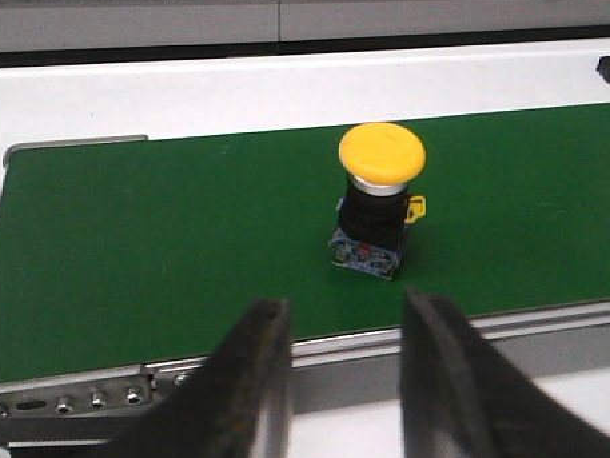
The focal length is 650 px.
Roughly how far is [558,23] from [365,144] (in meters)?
0.41

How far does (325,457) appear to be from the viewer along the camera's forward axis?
1.116 ft

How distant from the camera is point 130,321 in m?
0.31

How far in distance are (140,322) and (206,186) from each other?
0.301ft

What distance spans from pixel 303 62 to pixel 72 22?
19.1 cm

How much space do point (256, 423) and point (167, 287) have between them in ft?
0.83

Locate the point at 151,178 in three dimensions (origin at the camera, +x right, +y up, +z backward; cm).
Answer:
(-8.6, 2.9, -37.5)

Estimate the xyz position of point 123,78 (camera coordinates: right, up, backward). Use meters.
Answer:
(-0.150, 0.125, -0.546)

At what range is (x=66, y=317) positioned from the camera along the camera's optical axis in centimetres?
31.4

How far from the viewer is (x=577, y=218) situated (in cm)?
36.1

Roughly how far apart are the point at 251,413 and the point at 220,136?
33.0cm

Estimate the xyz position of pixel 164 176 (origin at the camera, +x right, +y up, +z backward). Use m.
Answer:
(-0.079, 0.030, -0.376)

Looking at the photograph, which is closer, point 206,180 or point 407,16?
point 206,180

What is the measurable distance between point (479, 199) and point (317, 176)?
0.09 metres

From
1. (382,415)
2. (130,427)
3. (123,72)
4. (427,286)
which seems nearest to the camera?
(130,427)

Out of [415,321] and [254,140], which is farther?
[254,140]

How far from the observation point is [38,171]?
376 millimetres

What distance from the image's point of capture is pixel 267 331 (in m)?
0.10

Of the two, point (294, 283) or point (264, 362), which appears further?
point (294, 283)

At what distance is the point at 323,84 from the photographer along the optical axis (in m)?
0.55

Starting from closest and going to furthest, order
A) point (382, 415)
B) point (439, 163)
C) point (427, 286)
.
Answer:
point (427, 286) → point (382, 415) → point (439, 163)

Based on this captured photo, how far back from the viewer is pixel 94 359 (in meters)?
0.30

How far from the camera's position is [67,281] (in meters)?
0.33
